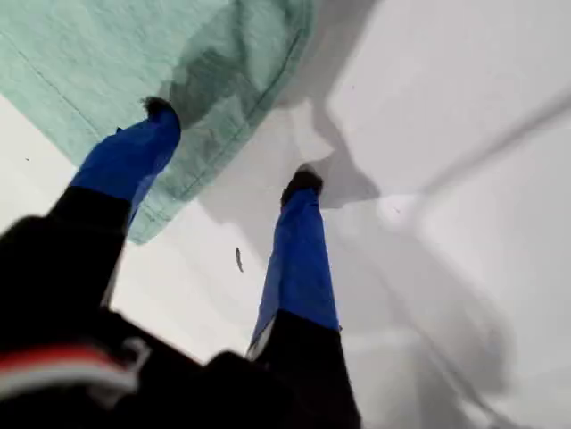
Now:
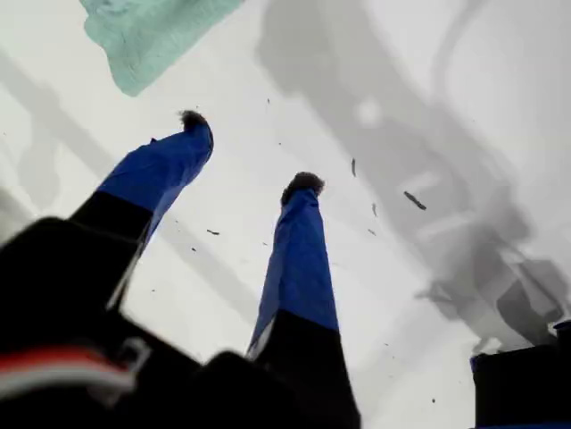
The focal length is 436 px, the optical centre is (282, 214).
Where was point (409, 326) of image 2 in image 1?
out of view
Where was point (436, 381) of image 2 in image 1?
out of view
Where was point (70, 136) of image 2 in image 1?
out of view
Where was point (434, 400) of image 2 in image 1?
out of view
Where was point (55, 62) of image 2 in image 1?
out of view
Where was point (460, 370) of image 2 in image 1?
out of view
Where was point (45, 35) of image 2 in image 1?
out of view
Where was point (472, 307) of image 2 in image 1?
out of view
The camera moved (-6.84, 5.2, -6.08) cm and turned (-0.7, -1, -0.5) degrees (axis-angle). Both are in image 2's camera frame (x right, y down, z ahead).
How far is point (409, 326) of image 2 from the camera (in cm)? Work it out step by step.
In image 1: out of view, so can't triangulate
Depth ≈ 29.8 cm
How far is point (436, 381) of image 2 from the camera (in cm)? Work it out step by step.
In image 1: out of view, so can't triangulate
Depth ≈ 31.1 cm
